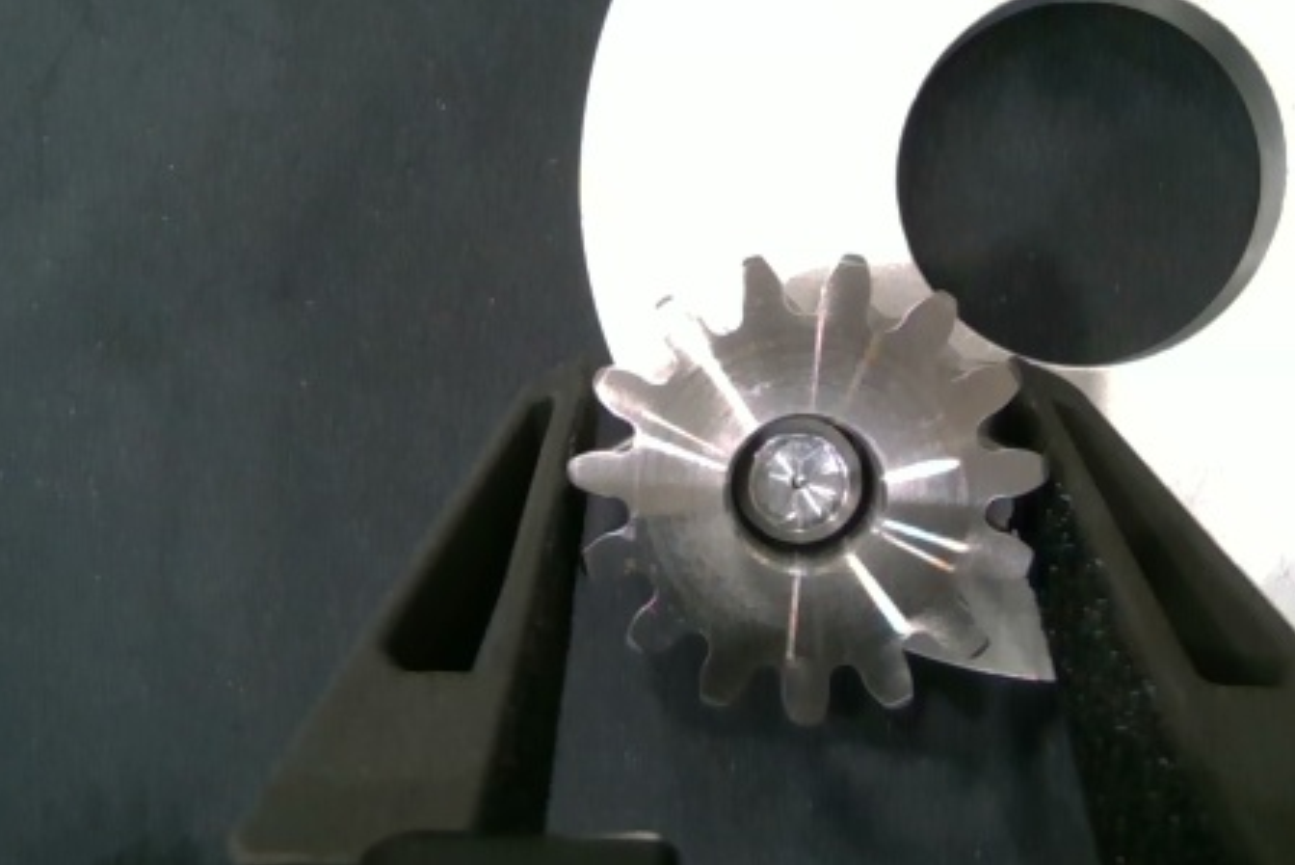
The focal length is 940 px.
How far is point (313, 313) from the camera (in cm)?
14.6
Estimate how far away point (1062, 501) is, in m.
0.095
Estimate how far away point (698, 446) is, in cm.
9.7
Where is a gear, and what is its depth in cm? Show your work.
Location: (810, 473)
Opposite edges: (655, 592), (1008, 365)
Apparent span = sqrt((1008 - 655)^2 + (592 - 365)^2) = 420 px
True span: about 4.4 cm
Depth = focal length * true span / apparent span = 940 * 4.4 / 420 = 9.8 cm
